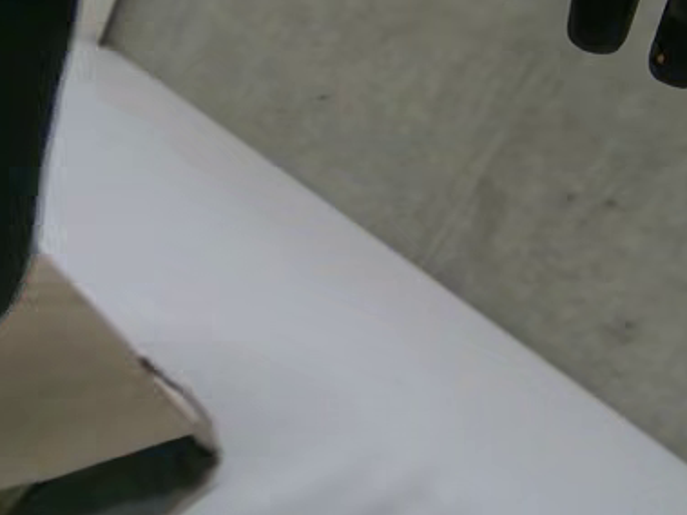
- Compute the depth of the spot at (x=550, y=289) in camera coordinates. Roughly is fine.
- 0.71 metres
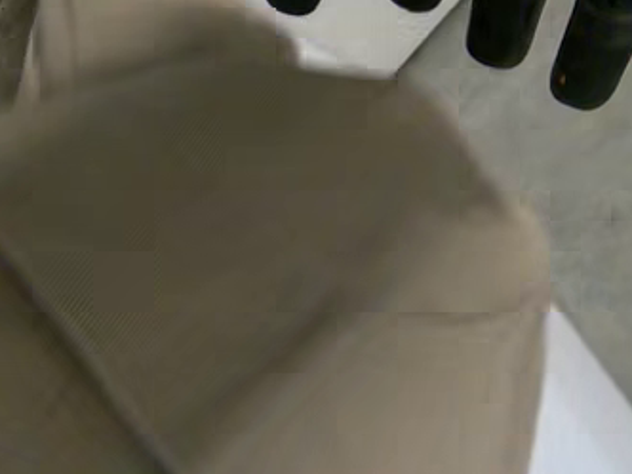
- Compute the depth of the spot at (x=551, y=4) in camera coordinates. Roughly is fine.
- 0.90 metres
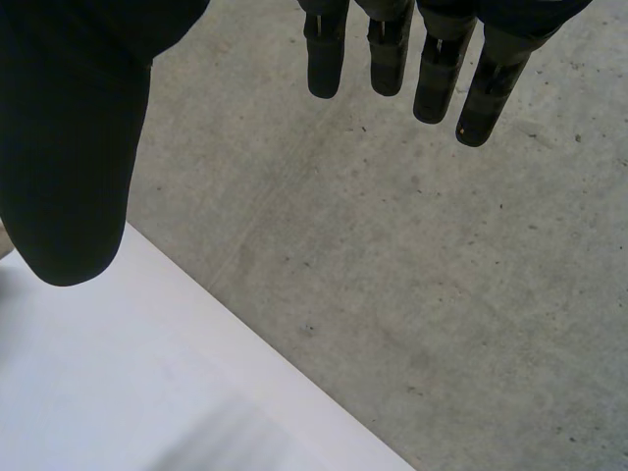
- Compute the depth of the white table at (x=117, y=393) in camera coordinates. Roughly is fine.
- 0.42 metres
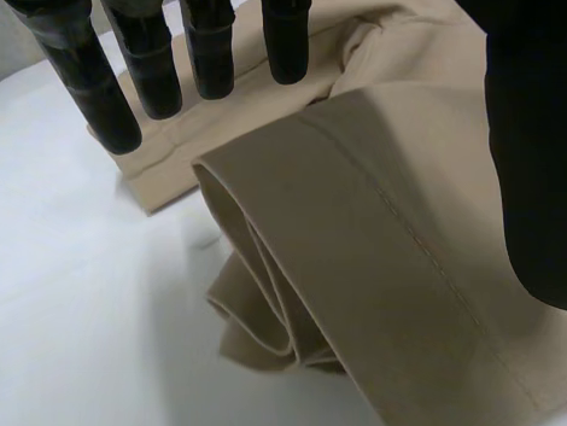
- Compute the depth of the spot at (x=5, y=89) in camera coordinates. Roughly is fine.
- 0.64 metres
